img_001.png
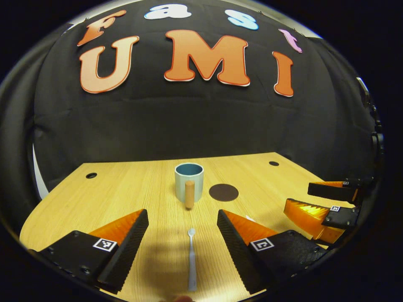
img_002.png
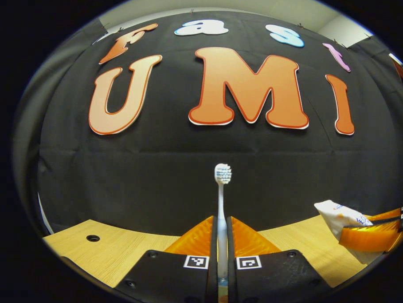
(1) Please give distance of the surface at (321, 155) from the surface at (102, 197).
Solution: 12.5 inches
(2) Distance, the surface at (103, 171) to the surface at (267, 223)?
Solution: 9.0 inches
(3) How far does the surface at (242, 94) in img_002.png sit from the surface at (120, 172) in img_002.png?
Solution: 7.1 inches
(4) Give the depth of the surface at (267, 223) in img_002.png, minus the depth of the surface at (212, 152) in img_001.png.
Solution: -19.7 inches
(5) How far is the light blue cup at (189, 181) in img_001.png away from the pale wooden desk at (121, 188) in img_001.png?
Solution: 10.7 inches
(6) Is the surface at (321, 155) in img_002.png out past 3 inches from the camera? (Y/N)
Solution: Y
